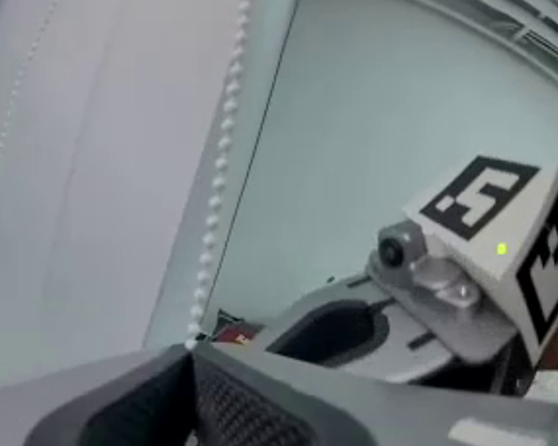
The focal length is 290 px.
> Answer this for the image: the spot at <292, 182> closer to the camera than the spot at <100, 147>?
No.
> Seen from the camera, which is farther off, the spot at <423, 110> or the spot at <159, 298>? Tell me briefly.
The spot at <423, 110> is the farther one.
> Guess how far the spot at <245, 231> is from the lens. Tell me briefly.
Roughly 1.70 meters.
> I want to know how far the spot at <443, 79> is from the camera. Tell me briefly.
Estimated at 1.82 meters.
